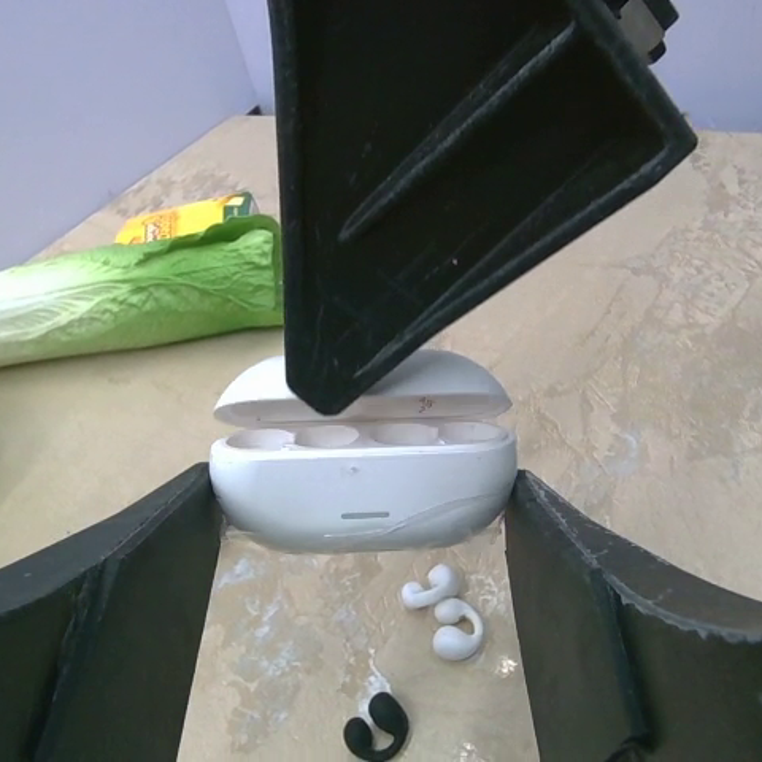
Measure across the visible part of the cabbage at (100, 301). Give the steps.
True size ≈ 7.5 cm
Edges: (92, 249), (109, 350)
Size in the image = √((109 - 92)² + (350 - 249)²) = 102 px
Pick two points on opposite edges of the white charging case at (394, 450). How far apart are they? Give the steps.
True size ≈ 6.4 cm
Edges: (209, 460), (515, 444)
Size in the image = √((515 - 209)² + (460 - 444)²) = 306 px
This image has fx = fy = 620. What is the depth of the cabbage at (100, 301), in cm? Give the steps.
Distance from the camera = focal length · true size / size in the image = 620 · 7.5 / 102 = 45.6 cm
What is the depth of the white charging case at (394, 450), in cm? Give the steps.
Distance from the camera = focal length · true size / size in the image = 620 · 6.4 / 306 = 13.0 cm
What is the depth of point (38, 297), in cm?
44.5
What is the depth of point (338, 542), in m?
0.128
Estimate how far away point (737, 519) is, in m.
0.296
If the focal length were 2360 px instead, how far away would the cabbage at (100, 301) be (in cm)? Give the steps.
Distance from the camera = focal length · true size / size in the image = 2360 · 7.5 / 102 = 173.5 cm
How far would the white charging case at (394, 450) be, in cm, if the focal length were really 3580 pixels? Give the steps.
Distance from the camera = focal length · true size / size in the image = 3580 · 6.4 / 306 = 74.9 cm
